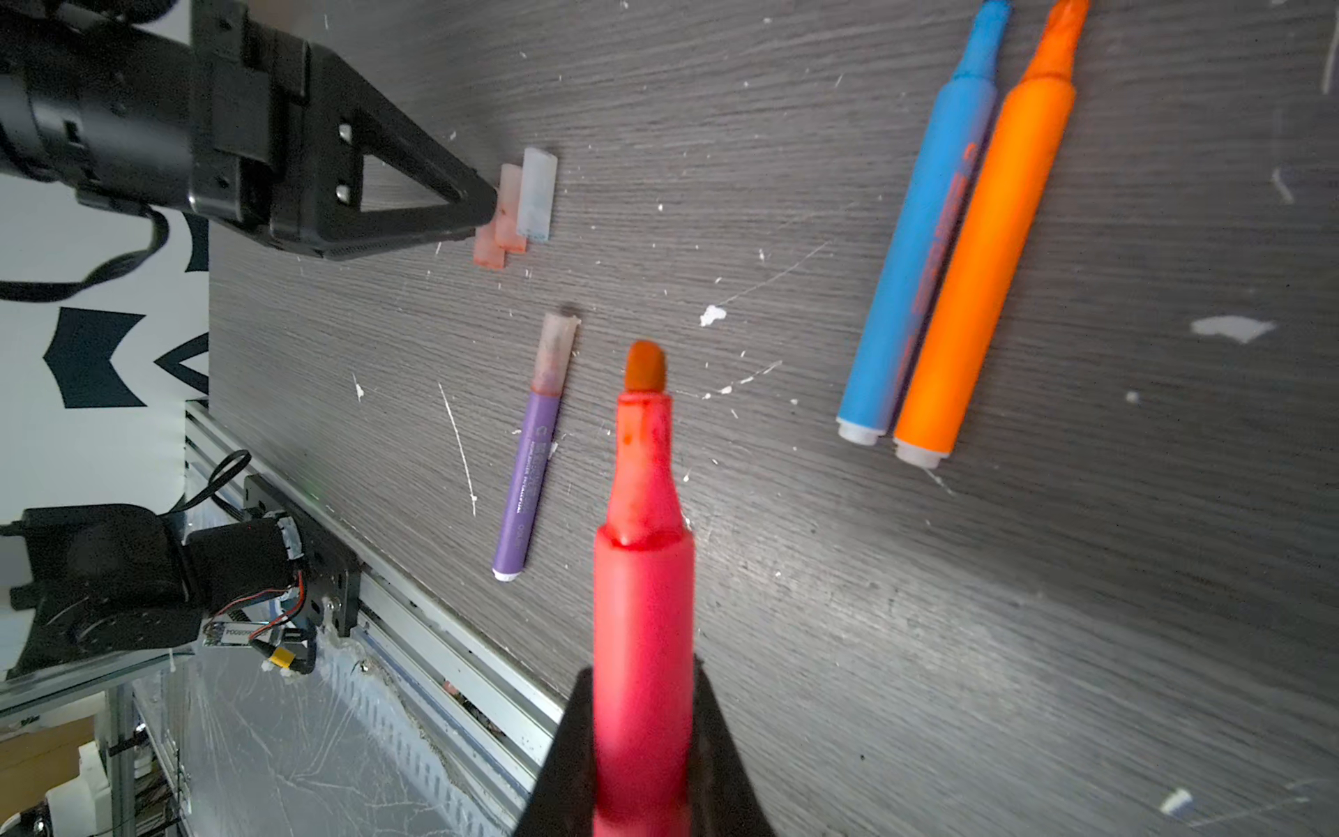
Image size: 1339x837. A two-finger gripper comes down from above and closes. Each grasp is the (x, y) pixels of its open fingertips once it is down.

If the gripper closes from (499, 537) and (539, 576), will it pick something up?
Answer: No

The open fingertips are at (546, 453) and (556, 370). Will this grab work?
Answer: No

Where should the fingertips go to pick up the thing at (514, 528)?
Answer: [[513, 386], [582, 490]]

